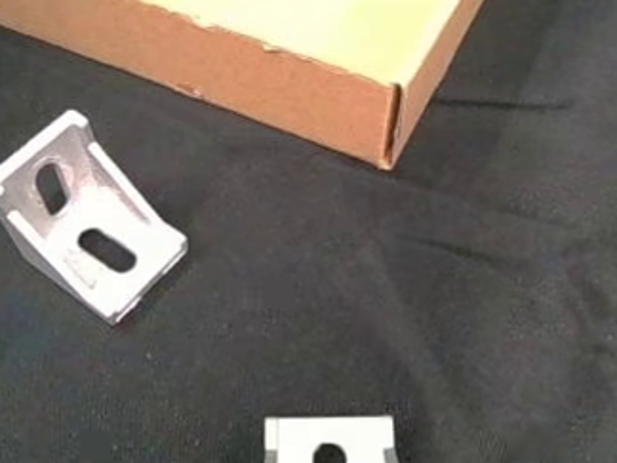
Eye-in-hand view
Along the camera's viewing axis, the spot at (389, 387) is 219 millimeters out.
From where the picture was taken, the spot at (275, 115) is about 266 millimeters away.
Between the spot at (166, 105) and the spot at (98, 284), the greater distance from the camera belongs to the spot at (166, 105).
